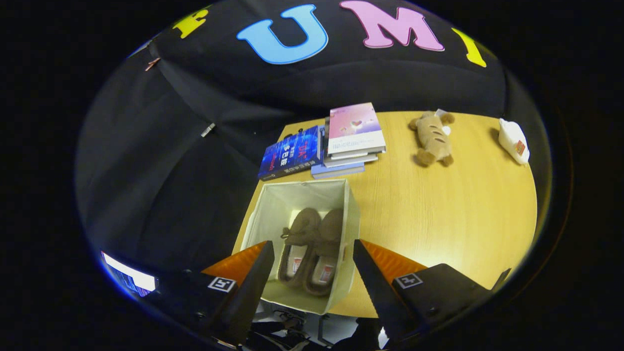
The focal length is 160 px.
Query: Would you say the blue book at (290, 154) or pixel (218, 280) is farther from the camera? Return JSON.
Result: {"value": "blue book at (290, 154)"}
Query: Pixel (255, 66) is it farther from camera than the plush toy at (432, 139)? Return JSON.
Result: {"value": true}
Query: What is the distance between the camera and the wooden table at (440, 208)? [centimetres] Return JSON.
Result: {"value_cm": 31.2}
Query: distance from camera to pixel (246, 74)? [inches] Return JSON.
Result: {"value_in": 22.2}
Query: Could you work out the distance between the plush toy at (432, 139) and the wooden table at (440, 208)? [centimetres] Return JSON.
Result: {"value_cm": 22.1}
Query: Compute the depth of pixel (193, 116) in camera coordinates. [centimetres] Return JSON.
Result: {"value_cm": 70.5}
